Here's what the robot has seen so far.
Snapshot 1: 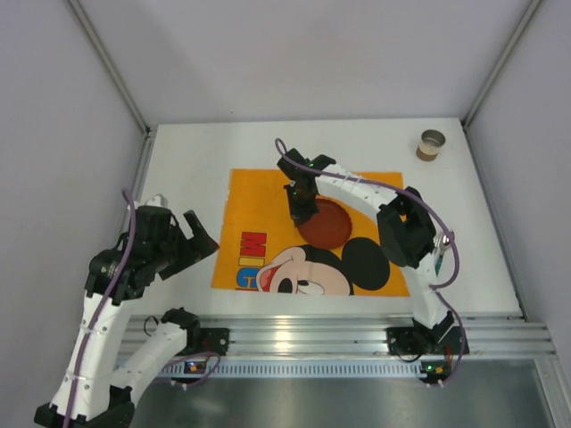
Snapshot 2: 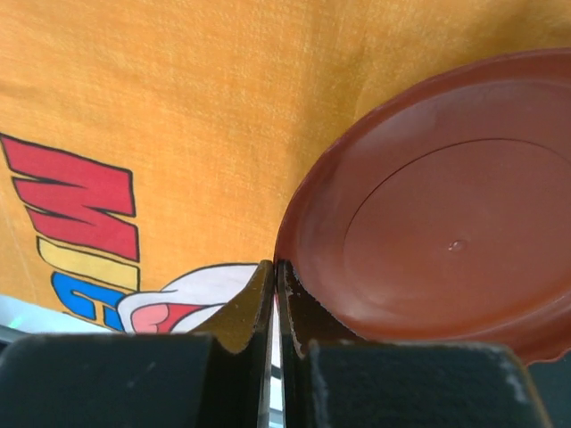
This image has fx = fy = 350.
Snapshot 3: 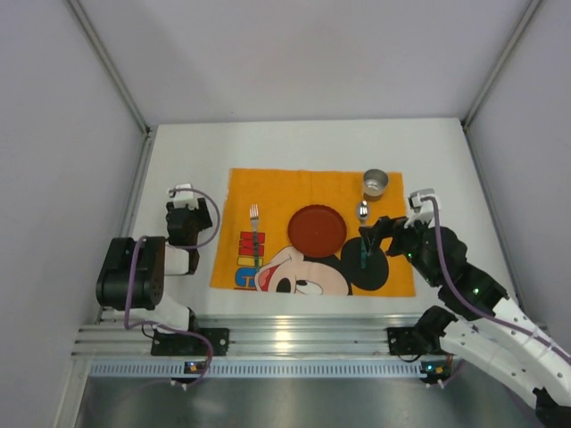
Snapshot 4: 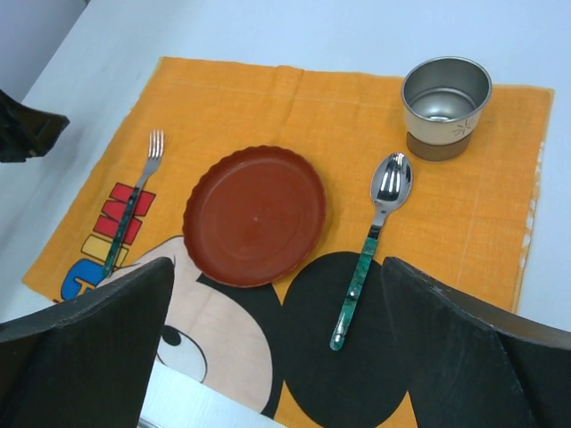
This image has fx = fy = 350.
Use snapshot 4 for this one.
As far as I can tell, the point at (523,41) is 41.4 cm from the camera.
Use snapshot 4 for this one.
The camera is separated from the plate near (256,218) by 41.2 cm.
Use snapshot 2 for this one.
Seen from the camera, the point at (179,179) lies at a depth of 18.1 cm.
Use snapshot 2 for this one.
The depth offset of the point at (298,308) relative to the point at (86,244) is -14.1 cm.
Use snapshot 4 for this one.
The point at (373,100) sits 43.7 cm from the camera.
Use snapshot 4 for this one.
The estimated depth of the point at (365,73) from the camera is 45.9 cm.
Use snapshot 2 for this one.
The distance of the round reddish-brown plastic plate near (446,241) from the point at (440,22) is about 8.8 cm.
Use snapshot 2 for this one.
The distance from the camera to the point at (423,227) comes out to 15.2 cm.
